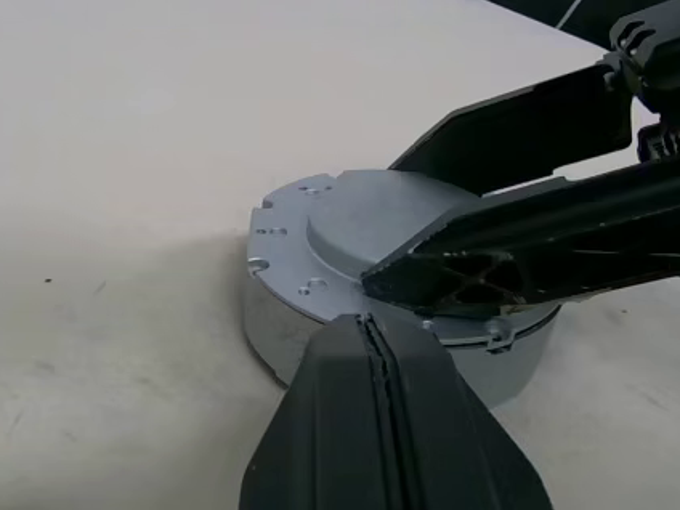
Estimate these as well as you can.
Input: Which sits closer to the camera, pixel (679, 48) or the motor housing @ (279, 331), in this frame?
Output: Pixel (679, 48)
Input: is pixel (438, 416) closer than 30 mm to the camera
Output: No
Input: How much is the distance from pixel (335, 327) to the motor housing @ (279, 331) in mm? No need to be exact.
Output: 74 mm
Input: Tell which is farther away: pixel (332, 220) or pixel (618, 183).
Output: Pixel (332, 220)
